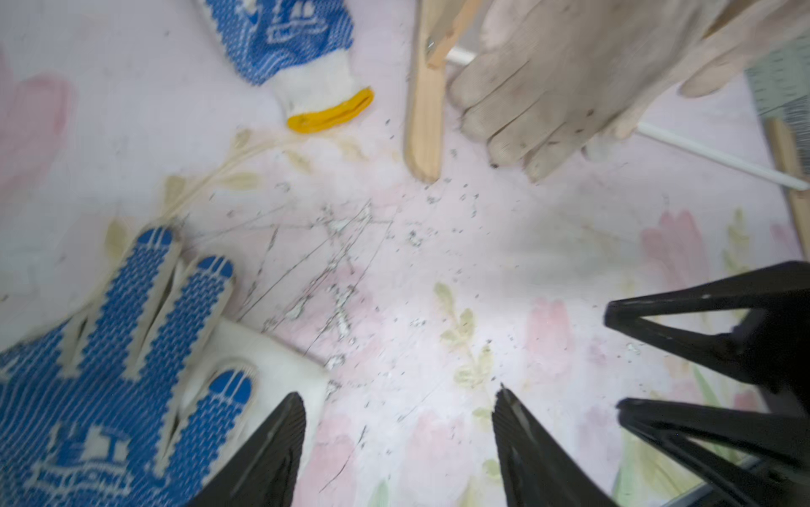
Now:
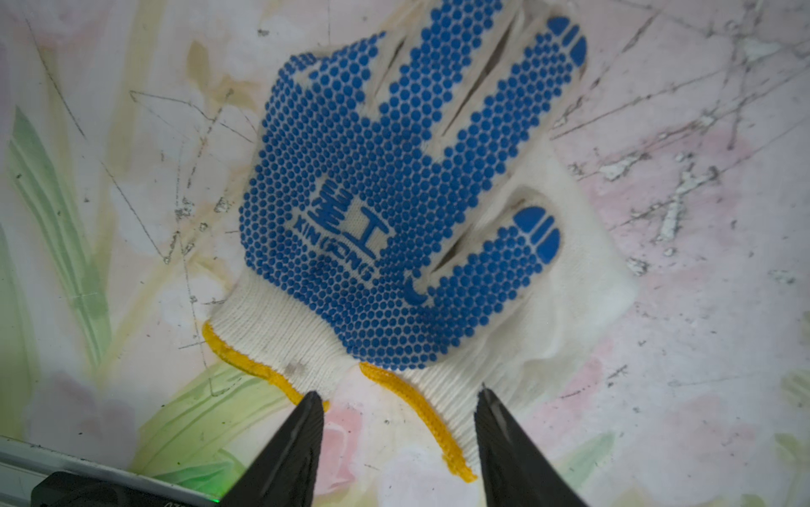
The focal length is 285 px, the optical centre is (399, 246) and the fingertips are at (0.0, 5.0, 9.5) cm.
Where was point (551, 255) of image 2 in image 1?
[247, 396]
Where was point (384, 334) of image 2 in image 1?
out of view
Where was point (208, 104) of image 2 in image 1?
out of view
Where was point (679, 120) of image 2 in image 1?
[318, 271]
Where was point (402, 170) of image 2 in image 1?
[114, 396]
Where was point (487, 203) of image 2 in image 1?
[181, 390]
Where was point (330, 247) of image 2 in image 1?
[79, 479]
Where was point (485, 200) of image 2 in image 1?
[179, 389]
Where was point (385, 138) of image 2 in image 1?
[91, 383]
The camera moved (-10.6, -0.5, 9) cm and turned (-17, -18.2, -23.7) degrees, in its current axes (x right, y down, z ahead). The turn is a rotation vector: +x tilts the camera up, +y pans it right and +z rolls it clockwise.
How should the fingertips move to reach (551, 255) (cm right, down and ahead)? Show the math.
Same point in image 1: (247, 396)
Lens distortion: small
Corrected for the turn = (247, 396) rotated by (17, 18.2, 23.7) degrees = (332, 249)
Disparity in x = 332 − 551 = -219 px
Pixels from centre = 332 − 399 = -67 px
Depth = (focal length × move right − pixels from centre × move ahead) ÷ disparity = (285 × (-10.6) − (-67) × 9) ÷ (-219) = (-3021 − (-603)) ÷ (-219) = -2418 ÷ (-219) = 11.0 cm
Right of the camera = (x − centre x) × depth ÷ focal length = (551 − 399) × 11.0 ÷ 285 = 5.9 cm
Down from the camera = (y − centre y) × depth ÷ focal length = (255 − 246) × 11.0 ÷ 285 = 0.3 cm
Offset = (right, down, depth) − fingertips = (5.9, 0.3, 11.0) − (0.0, 5.0, 9.5) = (5.9, -4.7, 1.5) cm
Between the fingers? no
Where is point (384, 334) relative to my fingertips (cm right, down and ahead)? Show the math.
Same point in image 1: out of view, so can't triangulate
Estimated depth ≈ 12.8 cm
Right of the camera ≈ -0.7 cm
Down from the camera ≈ 3.7 cm
Offset = (right, down, depth) − fingertips = (-0.7, 3.7, 12.8) − (0.0, 5.0, 9.5) = (-0.7, -1.3, 3.3) cm
Between the fingers? no
